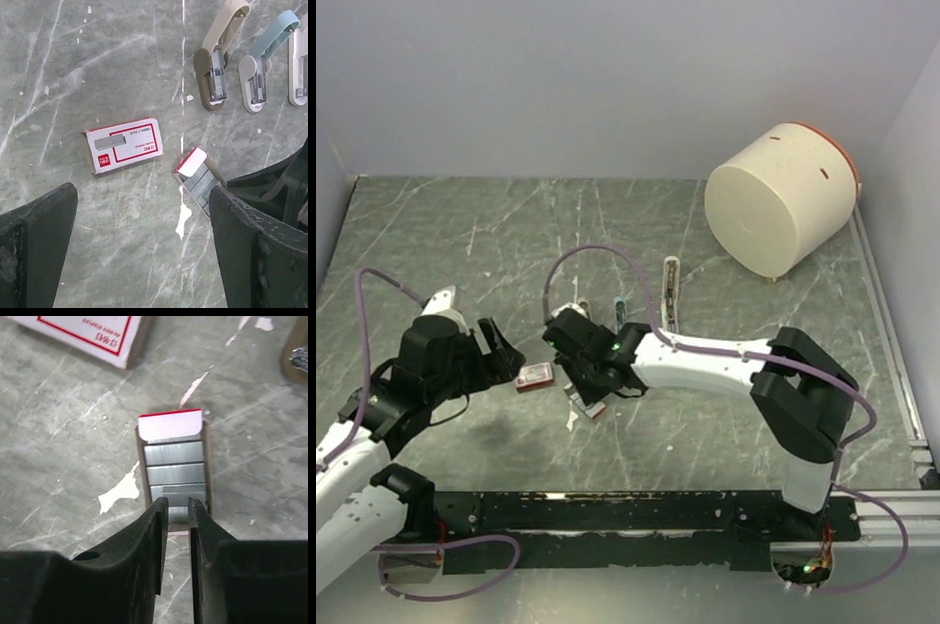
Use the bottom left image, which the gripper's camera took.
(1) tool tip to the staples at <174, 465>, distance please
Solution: Roughly 2.7cm.
